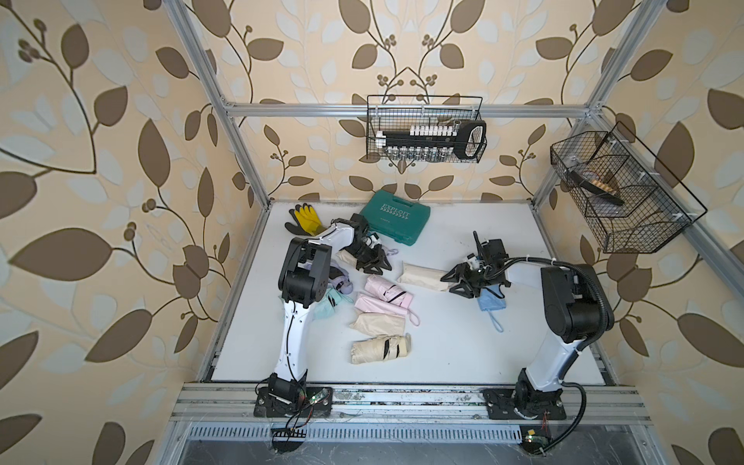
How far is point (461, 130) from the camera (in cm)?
82.5
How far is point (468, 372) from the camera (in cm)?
81.8
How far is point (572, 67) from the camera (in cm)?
84.8
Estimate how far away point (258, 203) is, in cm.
124.0
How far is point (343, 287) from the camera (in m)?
0.930
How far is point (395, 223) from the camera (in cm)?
110.5
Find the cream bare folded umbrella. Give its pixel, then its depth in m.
(381, 347), 0.807 m
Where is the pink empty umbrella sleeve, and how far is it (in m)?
(365, 303), 0.905 m
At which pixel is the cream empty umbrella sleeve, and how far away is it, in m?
(375, 325), 0.869 m
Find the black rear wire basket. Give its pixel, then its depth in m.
(412, 128), 0.824 m
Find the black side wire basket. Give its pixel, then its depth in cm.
(631, 204), 74.5 cm
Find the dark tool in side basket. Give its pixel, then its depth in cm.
(591, 188), 75.5 cm
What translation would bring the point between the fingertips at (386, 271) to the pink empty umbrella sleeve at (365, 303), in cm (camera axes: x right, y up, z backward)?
-7.0, -8.8, 9.6
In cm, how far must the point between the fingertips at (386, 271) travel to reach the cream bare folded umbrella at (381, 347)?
27.1
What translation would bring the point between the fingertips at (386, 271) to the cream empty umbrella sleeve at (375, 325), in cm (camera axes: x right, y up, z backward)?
-3.6, -14.7, 13.2
